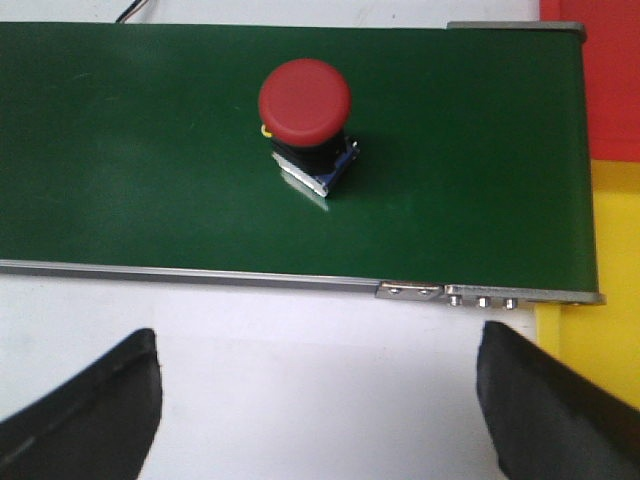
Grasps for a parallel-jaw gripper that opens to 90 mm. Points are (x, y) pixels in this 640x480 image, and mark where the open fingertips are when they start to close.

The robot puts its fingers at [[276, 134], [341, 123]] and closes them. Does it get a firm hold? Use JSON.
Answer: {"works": false, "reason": "too_narrow"}

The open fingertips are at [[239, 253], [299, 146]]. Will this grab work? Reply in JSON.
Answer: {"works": false, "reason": "finger_hits_object"}

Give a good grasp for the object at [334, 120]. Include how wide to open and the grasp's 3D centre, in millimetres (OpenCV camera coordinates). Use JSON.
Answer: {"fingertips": [[244, 139], [373, 118]], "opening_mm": 60, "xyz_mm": [-4, -46, 229]}

